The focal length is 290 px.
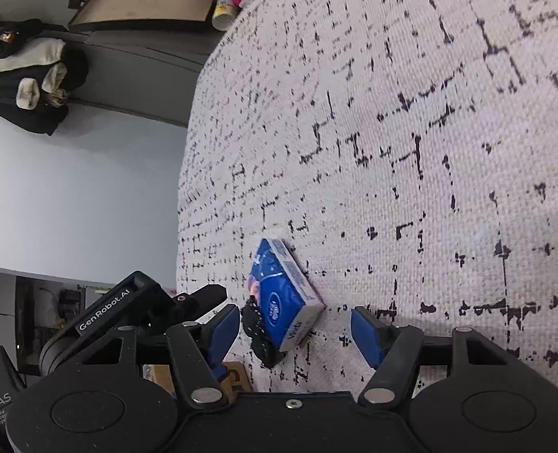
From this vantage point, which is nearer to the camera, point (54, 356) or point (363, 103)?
point (54, 356)

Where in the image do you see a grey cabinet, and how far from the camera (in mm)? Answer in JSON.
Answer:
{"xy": [135, 74], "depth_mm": 1131}

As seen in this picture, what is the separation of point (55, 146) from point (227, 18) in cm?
111.8

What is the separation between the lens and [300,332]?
0.619 ft

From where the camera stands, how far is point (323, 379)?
0.173m

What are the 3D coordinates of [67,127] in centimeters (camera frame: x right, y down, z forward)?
(-109.5, -52.4, 116.8)

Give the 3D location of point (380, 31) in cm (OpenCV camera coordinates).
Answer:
(6.6, -13.3, 15.8)

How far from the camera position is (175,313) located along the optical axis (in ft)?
0.506

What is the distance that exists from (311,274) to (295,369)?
7.8 centimetres

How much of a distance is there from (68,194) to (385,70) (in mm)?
1453

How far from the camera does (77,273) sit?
3.614 feet

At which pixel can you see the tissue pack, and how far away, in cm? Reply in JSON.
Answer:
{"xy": [285, 295], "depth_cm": 18.6}

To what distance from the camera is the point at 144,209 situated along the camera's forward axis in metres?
1.358

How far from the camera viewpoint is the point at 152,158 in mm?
1435

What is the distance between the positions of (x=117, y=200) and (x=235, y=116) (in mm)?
1178

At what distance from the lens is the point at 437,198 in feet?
0.388

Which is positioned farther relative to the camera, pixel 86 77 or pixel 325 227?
pixel 86 77

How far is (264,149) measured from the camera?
274 mm

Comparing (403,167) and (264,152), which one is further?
(264,152)
